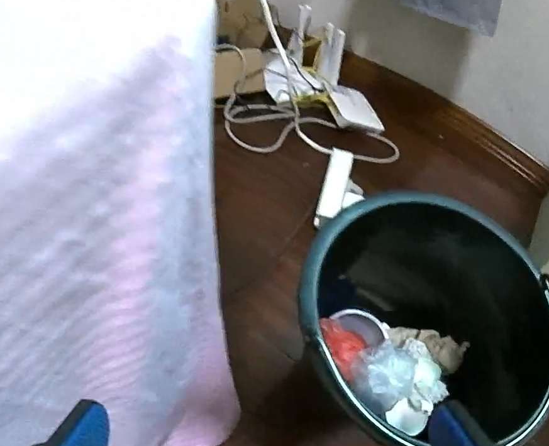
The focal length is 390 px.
- Given the spot at [41, 428] and the spot at [361, 382], return the one closer to the camera.
= spot at [41, 428]
- Of the spot at [336, 419] and the spot at [229, 153], is the latter farther from the camera?
= yep
- camera to the spot at [75, 250] distance pls
Report lengths in centimetres. Just the number.
= 12.9
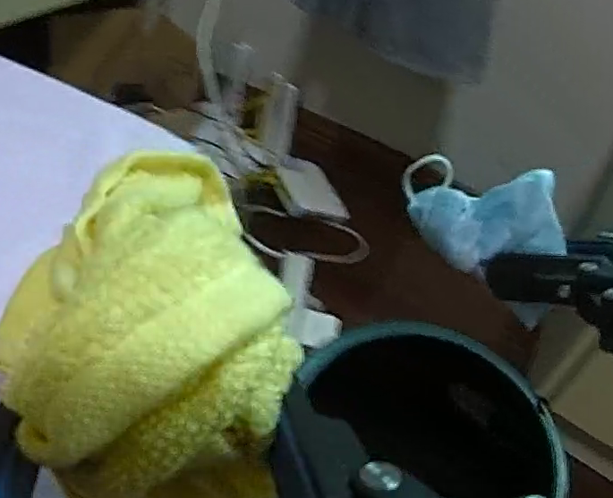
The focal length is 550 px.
- Given the spot at [38, 414] and the spot at [315, 321], return the one closer to the camera.
= spot at [38, 414]
- Of the spot at [351, 104] and the spot at [89, 328], is the latter farther from the camera?
= nope
- camera to the spot at [110, 434] distance pls
Report lengths in centimetres. Just the number.
= 8.1
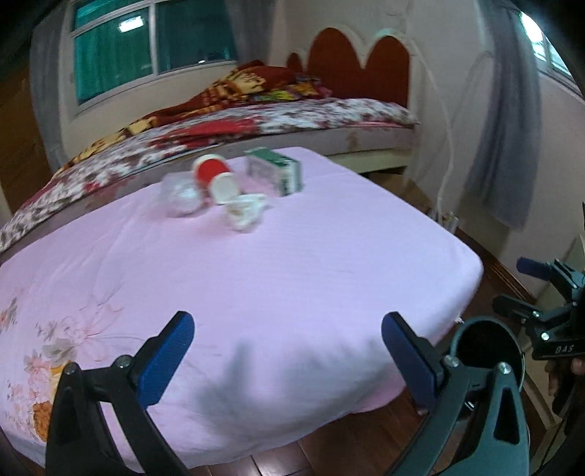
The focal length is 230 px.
- Given the spot at [389, 204] and the spot at [359, 245], return the one closer to the camera.
= spot at [359, 245]
- Of the spot at [160, 230] and the spot at [335, 292], is the latter farther from the camera?
= nope
- camera to the spot at [279, 365] distance pls
Report lengths in centimetres. Just the number.
= 15.6
